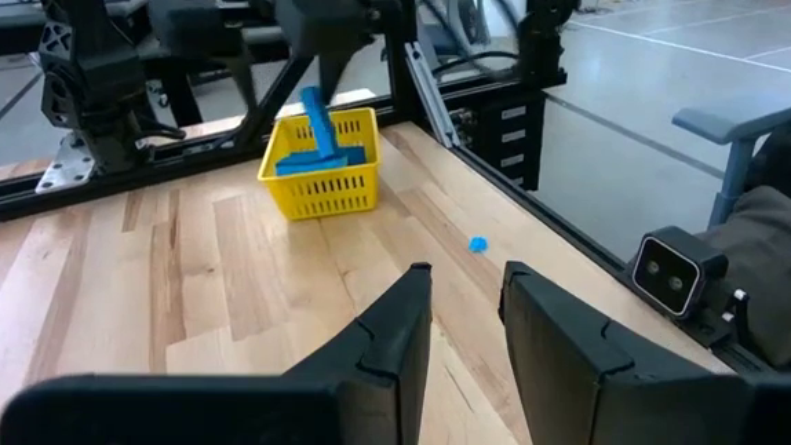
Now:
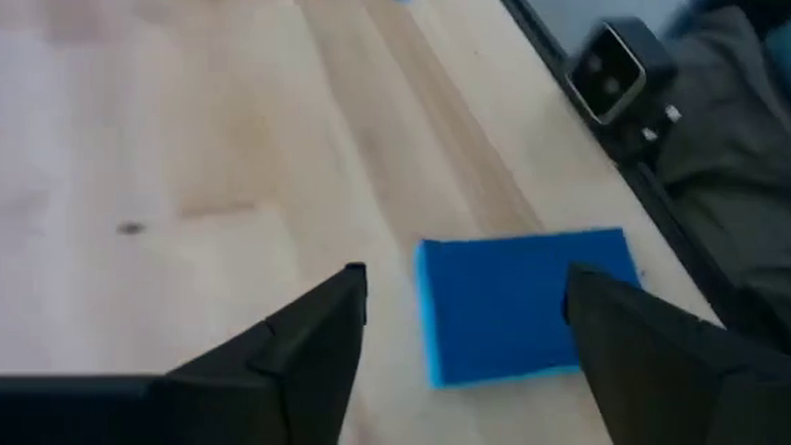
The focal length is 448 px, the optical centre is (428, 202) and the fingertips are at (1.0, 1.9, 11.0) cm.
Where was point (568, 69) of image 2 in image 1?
[631, 275]
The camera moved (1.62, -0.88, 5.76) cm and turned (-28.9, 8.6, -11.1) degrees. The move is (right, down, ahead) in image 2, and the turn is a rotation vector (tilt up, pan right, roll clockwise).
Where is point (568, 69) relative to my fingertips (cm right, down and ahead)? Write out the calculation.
Match in image 1: (631, 275)
Lens distortion: small
Corrected for the turn = (631, 275) rotated by (28.9, -8.6, 11.1) degrees = (563, 77)
Disparity in y = 77 - 69 = 8 px, too small to triangulate
Depth by eye ~ 27.2 cm
Right of the camera = (x - centre x) * depth / focal length = (568 - 428) * 27.2 / 448 = 8.5 cm
Down from the camera = (y - centre y) * depth / focal length = (69 - 202) * 27.2 / 448 = -8.1 cm
Offset = (right, down, depth) - fingertips = (8.5, -8.1, 27.2) - (1.0, 1.9, 11.0) = (7.5, -10.0, 16.2) cm
Between the fingers? no
